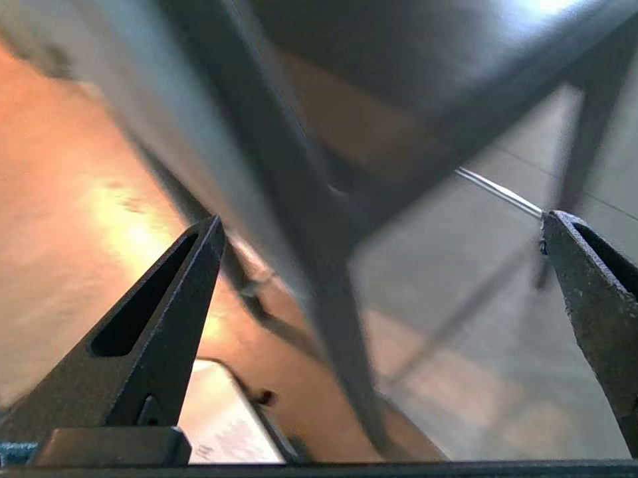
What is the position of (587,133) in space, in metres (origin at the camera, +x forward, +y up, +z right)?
(0.439, 0.116, 0.294)

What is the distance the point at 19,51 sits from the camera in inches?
71.94

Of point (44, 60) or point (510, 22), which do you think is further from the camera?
point (44, 60)

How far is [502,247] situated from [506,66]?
0.60 meters

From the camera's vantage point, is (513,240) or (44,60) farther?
(44,60)

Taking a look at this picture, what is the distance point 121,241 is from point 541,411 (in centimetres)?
100.1

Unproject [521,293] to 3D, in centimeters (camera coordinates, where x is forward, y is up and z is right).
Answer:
(75.7, -10.1, 37.6)

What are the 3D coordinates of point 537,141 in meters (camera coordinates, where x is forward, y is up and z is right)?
(0.955, 0.231, 0.516)

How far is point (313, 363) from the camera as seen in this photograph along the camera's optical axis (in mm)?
779

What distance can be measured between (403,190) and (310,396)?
56.6 centimetres

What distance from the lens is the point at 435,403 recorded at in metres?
0.69

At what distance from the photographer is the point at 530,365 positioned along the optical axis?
68.2 centimetres

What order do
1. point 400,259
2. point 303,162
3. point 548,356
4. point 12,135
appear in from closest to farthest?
point 303,162 → point 548,356 → point 400,259 → point 12,135

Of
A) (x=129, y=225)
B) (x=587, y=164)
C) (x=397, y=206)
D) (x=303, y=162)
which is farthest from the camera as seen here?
(x=129, y=225)

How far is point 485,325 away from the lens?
0.74m

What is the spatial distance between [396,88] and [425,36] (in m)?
0.07

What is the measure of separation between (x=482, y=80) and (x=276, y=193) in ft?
0.57

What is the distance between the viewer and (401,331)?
2.529 ft

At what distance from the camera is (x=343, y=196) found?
0.24 metres

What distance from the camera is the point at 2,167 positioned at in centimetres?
140.5

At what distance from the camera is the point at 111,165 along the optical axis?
1.29 m

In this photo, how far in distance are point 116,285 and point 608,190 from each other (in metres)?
1.11

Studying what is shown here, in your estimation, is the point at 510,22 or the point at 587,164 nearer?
the point at 510,22
